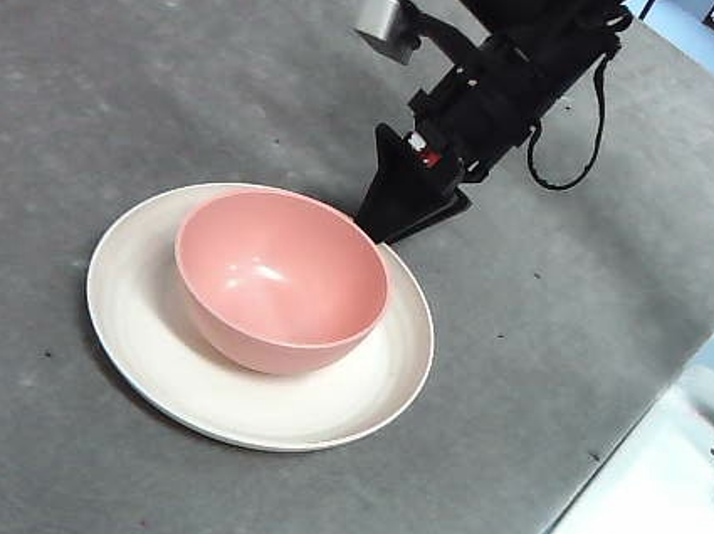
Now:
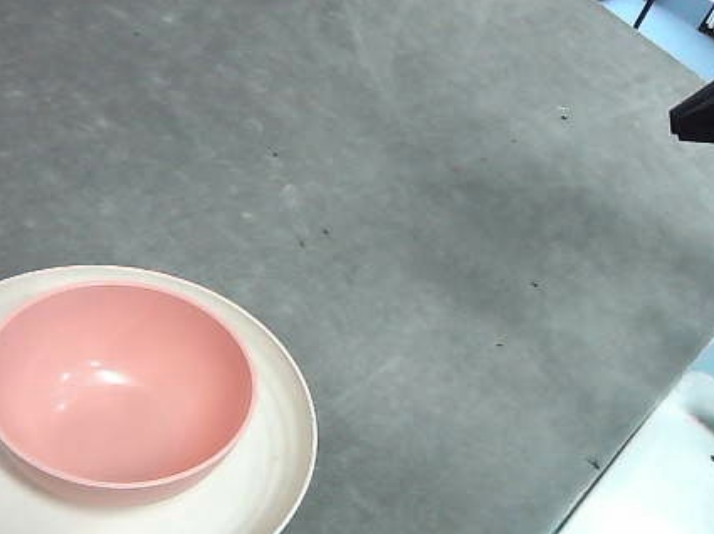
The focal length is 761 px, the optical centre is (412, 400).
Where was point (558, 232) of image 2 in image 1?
[561, 223]
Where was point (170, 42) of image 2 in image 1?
[172, 27]
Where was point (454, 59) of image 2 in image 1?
hidden
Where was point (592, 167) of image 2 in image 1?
[595, 158]
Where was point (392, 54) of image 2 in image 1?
hidden
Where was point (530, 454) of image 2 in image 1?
[530, 445]
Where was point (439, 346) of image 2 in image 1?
[440, 336]
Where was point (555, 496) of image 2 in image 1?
[554, 487]
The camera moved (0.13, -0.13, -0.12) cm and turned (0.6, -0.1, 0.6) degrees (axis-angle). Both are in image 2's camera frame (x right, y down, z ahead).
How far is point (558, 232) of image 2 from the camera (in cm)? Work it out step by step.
In image 1: (561, 223)
Lens distortion: small
Without the rotation = (561, 223) rotated by (-0.6, 0.1, -0.6) degrees = (560, 230)
Disparity in x = 560 - 558 = 2 px, too small to triangulate
Depth ≈ 64.5 cm
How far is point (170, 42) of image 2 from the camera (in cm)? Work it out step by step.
In image 1: (172, 27)
Lens distortion: small
Without the rotation = (172, 27) rotated by (-0.6, 0.1, -0.6) degrees = (171, 40)
Disparity in y = 40 - 42 = -2 px, too small to triangulate
Depth ≈ 61.9 cm
